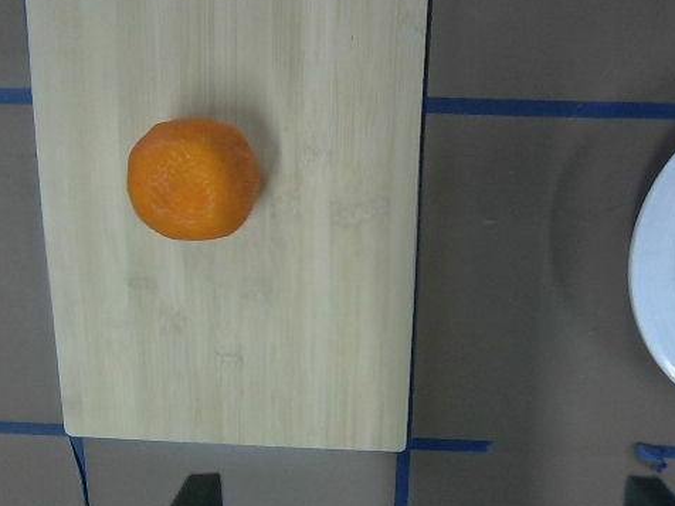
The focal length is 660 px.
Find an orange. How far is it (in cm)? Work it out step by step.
Location: (194, 177)
Edges: (128, 178), (260, 178)
Apparent size = 260 - 128 = 132 px
Real size ~ 7.4 cm
Distance = focal length * real size / apparent size = 660 * 7.4 / 132 = 37.0 cm
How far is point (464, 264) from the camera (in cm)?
44.3
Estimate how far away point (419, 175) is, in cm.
42.2
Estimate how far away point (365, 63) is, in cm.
40.1
